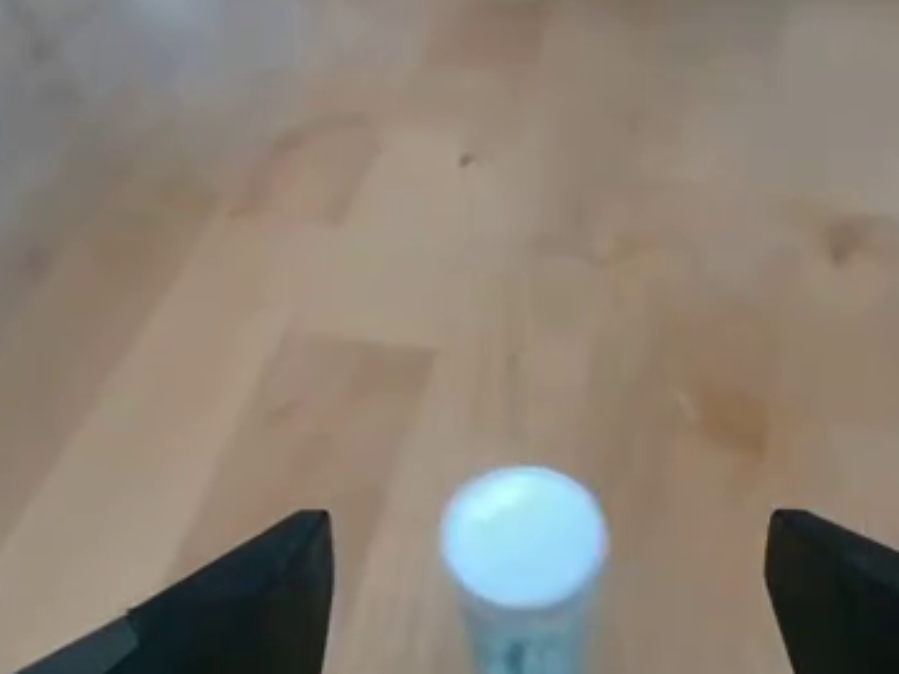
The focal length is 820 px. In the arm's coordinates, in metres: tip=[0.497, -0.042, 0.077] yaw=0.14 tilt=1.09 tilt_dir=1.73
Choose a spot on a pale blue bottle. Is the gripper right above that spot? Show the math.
Pale blue bottle: at (525, 591)
Going straight down, the gripper lands at: (542, 629)
Gap right in the image ~ -0.002 m
Gap up in the image ~ 0.004 m
Image right, in the arm's axes = (cos(yaw), sin(yaw)) = (cos(0.14), sin(0.14)) = (0.990, 0.140)
Image up, in the arm's axes = (-sin(yaw), cos(yaw)) = (-0.140, 0.990)
Move = gap right * image right + gap up * image up = -0.002 * (0.990, 0.140) + 0.004 * (-0.140, 0.990) = (-0.003, 0.004) m
Goal = tip + move = (0.497, -0.042) + (-0.003, 0.004) = (0.494, -0.038) m
Length of the move = sqrt((-0.003)**2 + 0.004**2) = 0.005 m
Lined up (within 0.02 m)? 0.005 < 0.02, so yes
